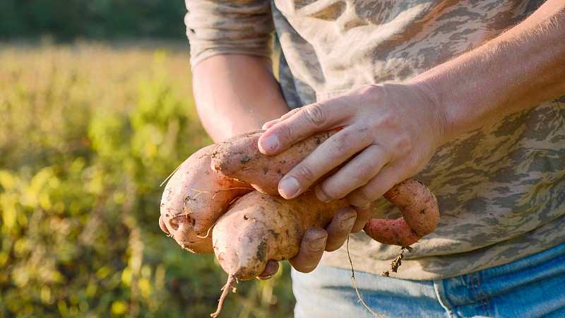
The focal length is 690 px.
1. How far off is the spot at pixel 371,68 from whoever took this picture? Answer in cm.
roughly 63.6 centimetres
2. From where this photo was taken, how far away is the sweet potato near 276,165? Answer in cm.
roughly 58.2 centimetres
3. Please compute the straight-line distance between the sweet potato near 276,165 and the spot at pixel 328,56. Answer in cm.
roughly 14.5 centimetres
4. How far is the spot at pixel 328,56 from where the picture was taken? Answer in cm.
roughly 66.9 centimetres
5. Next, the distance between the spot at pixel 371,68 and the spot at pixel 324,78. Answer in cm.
roughly 6.8 centimetres
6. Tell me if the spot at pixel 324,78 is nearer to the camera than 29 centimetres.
no
